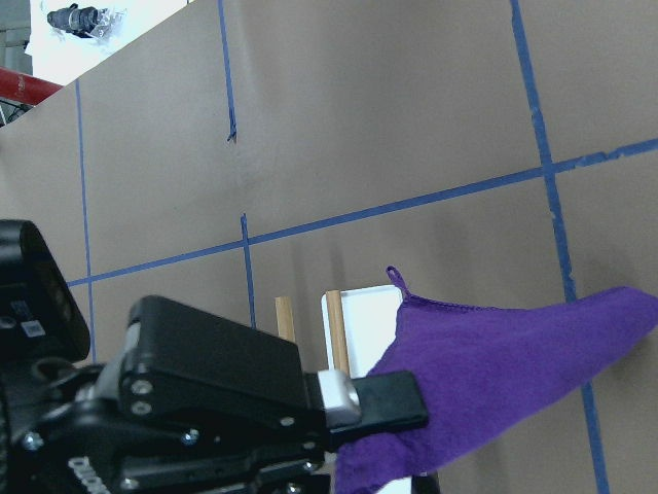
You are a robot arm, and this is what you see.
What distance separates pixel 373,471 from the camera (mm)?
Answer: 188
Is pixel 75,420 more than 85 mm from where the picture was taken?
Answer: Yes.
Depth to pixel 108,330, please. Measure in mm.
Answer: 861
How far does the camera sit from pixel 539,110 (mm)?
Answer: 469
